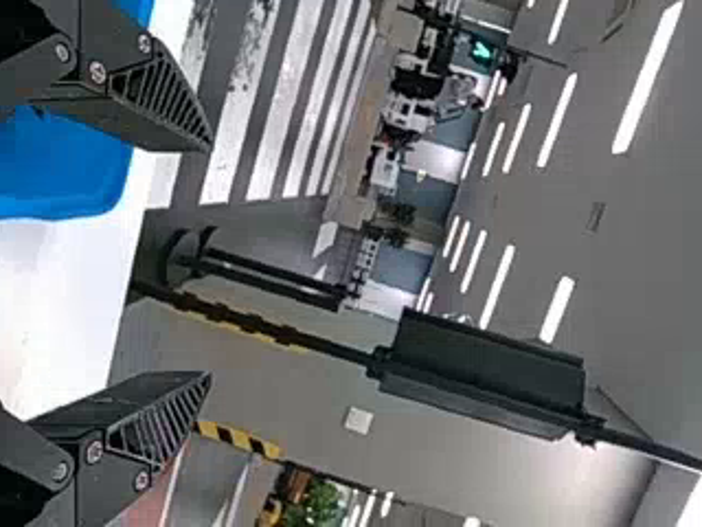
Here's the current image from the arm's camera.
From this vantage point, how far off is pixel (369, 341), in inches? 102.5 inches
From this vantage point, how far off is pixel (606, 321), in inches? 128.8 inches
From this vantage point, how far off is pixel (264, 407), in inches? 98.8 inches
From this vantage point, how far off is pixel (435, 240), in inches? 481.9 inches
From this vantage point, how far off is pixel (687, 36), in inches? 129.8 inches
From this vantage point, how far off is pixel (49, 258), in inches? 16.9 inches
